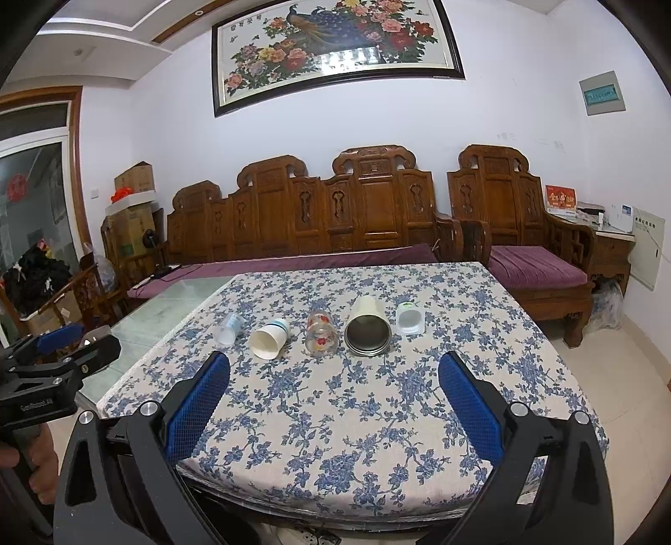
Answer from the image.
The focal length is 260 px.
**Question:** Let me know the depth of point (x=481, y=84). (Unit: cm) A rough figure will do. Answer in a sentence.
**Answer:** The range from the camera to point (x=481, y=84) is 112cm.

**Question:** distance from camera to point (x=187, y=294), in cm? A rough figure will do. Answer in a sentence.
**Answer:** The camera is separated from point (x=187, y=294) by 94cm.

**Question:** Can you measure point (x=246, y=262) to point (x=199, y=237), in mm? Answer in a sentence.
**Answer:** Going straight from point (x=246, y=262) to point (x=199, y=237) covers 555mm.

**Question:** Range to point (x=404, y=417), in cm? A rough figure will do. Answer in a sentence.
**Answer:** Point (x=404, y=417) is at a depth of 34cm.

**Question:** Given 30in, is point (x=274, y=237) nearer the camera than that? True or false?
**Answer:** False.

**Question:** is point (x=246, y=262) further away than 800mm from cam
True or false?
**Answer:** True.

